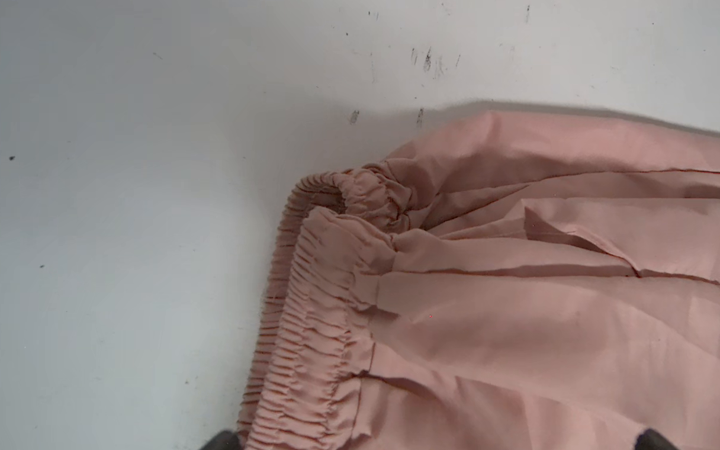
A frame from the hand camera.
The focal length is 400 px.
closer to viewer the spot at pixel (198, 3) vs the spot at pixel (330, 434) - the spot at pixel (330, 434)
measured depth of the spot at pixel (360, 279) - 20.0 centimeters
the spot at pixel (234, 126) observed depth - 22.7 centimeters
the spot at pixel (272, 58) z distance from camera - 23.5 centimeters
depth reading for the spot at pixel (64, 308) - 20.5 centimeters
